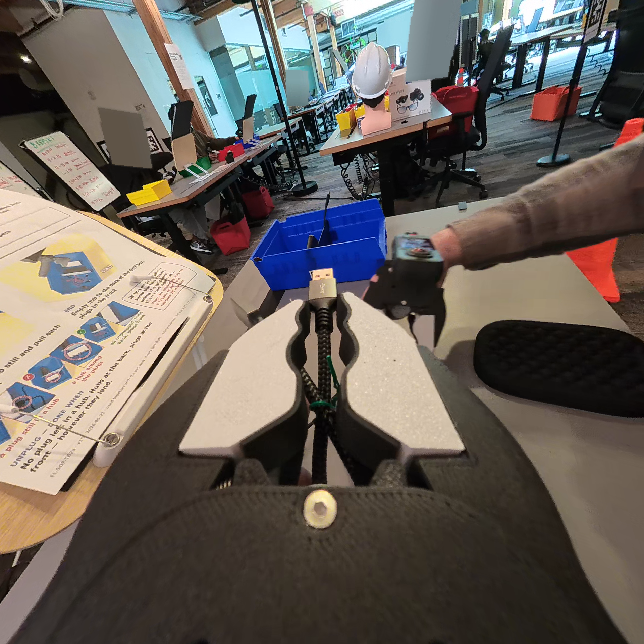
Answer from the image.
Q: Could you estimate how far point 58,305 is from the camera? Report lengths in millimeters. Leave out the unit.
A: 281
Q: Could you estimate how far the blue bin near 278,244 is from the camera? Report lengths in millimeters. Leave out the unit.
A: 746
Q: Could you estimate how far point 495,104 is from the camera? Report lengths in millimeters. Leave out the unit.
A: 4566
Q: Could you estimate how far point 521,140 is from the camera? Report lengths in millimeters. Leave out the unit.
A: 3104
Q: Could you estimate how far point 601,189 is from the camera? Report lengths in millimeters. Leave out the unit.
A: 304
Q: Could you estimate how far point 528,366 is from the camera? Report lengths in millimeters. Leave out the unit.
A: 342
